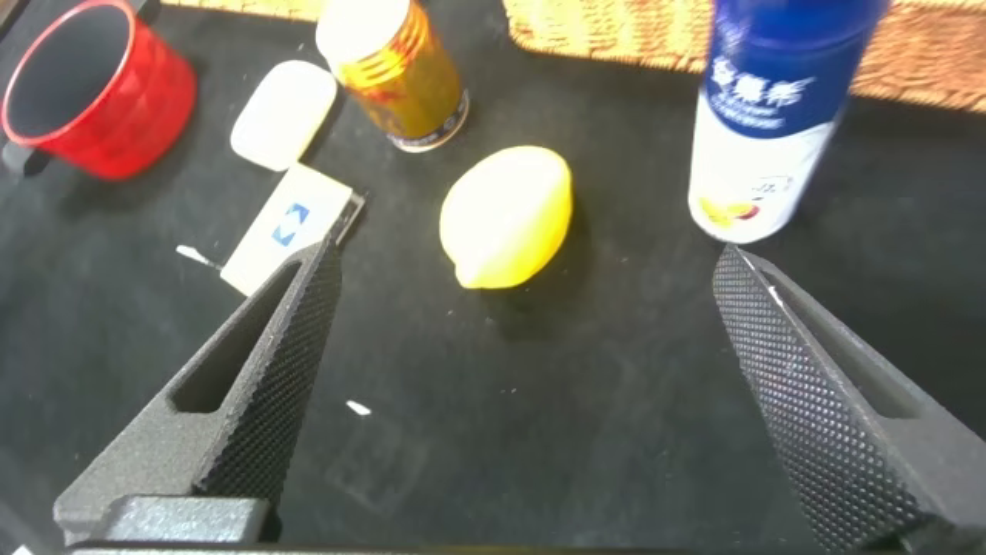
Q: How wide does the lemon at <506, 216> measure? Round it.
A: 7cm
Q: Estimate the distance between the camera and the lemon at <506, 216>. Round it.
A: 26cm
